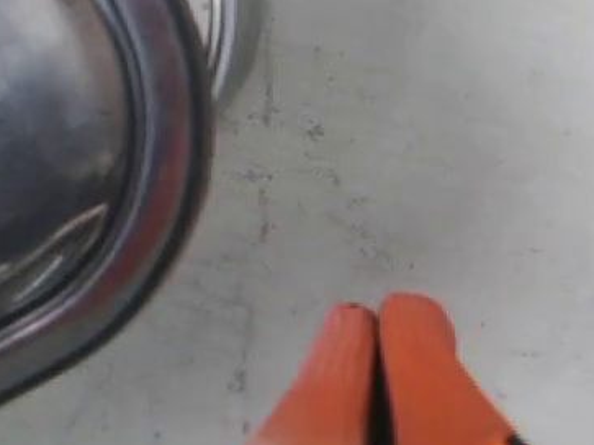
proximity winner point [154, 437] vs point [586, 236]	point [586, 236]
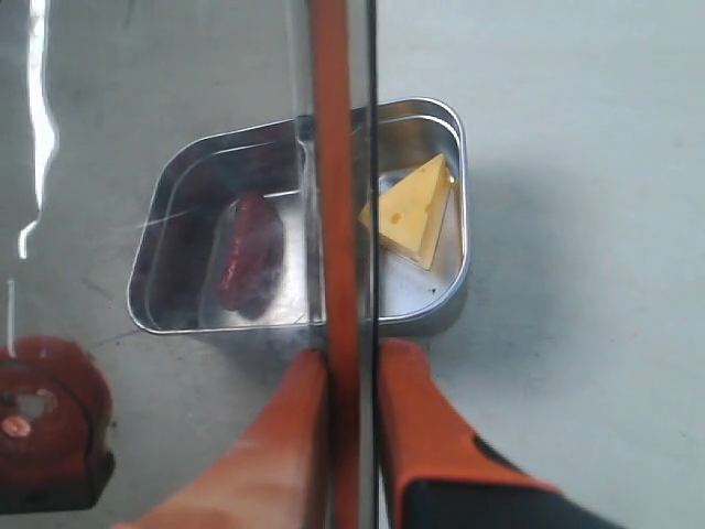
proximity winner point [355, 333] vs point [453, 155]	point [355, 333]
